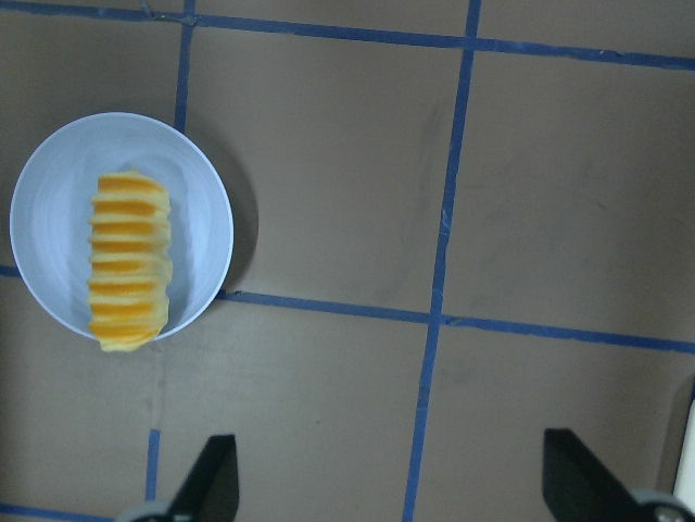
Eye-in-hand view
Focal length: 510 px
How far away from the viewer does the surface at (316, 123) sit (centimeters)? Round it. 44 cm
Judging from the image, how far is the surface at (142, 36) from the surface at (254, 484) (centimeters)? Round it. 42 cm
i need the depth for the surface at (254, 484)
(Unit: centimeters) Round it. 48 cm
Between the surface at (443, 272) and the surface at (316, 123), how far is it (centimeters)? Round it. 17 cm
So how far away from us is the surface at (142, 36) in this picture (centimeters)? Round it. 44 cm
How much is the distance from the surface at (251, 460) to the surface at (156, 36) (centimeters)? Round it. 39 cm
